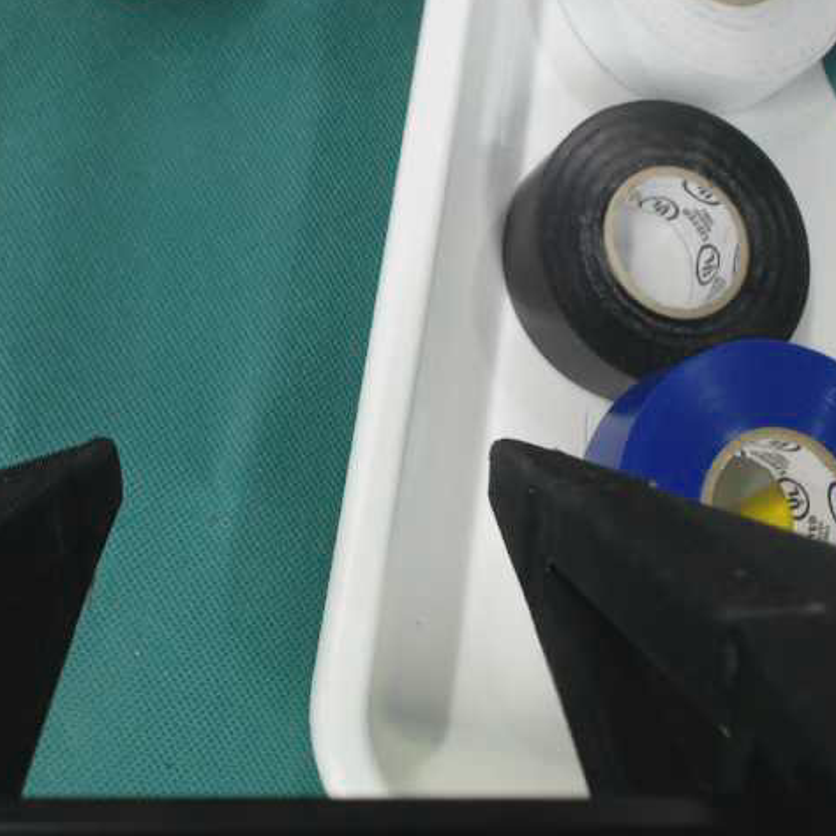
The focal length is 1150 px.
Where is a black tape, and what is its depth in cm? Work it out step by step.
Pixel: (586, 323)
Opposite edges: (509, 286), (790, 192)
Span in the image = √((790 − 509)² + (286 − 192)²) = 296 px
Actual span ≈ 7.2 cm
Distance = focal length × actual span ÷ span in the image = 1150 × 7.2 ÷ 296 = 28.0 cm
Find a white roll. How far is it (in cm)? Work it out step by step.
Pixel: (711, 50)
Opposite edges: (589, 51), (828, 51)
Span in the image = 828 − 589 = 239 px
Actual span ≈ 5.9 cm
Distance = focal length × actual span ÷ span in the image = 1150 × 5.9 ÷ 239 = 28.4 cm
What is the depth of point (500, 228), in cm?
27.9
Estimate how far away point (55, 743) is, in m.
0.233
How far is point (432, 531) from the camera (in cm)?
25.9
